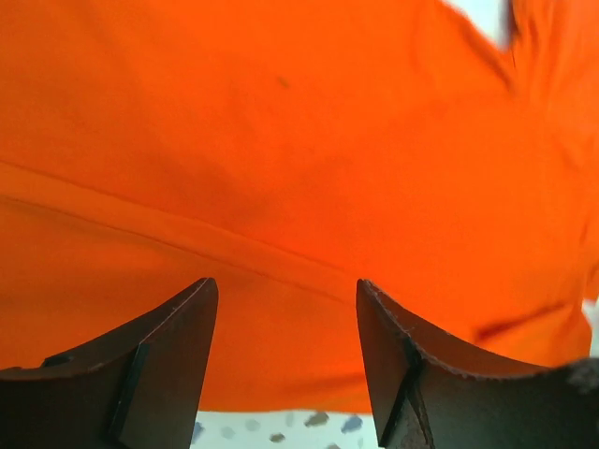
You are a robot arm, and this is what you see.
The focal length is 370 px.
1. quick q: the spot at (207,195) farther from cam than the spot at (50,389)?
yes
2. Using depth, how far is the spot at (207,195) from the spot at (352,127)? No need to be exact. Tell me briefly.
~12 cm
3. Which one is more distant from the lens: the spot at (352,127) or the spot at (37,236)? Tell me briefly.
The spot at (352,127) lies farther out.
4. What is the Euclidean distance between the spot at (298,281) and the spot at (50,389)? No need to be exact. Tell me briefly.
Roughly 20 cm in a straight line.
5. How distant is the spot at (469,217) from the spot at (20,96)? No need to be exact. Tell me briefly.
Just about 32 cm.
